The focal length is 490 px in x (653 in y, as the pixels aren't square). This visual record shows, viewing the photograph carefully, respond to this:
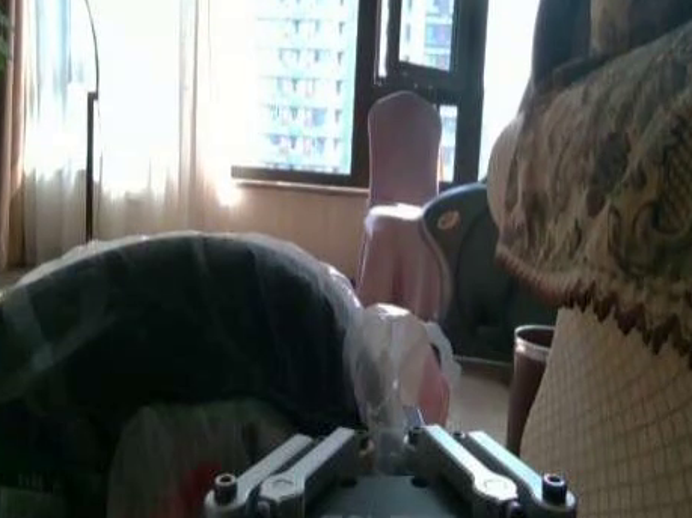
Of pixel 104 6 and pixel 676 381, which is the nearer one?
pixel 676 381

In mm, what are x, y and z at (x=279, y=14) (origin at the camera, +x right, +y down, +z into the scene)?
(-395, -1092, 2906)

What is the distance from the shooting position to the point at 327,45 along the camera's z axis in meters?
2.89

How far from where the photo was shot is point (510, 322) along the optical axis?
6.135 ft

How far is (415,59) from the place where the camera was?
2808mm

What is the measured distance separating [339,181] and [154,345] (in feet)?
8.82

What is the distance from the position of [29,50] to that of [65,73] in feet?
0.73

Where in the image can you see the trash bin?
[162, 330]

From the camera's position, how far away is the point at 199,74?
8.979ft

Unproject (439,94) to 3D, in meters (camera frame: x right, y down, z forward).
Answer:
(0.539, -0.714, 2.823)

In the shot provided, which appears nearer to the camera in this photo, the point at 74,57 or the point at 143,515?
the point at 143,515

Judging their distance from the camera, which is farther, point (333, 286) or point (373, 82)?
point (373, 82)

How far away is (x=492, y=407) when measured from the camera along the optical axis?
5.076 feet

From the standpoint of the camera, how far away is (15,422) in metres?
0.21

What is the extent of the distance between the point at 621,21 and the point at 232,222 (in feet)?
7.68

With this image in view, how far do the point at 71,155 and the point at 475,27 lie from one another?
243.4 cm

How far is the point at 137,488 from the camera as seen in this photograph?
0.22 metres

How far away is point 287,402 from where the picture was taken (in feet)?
0.80
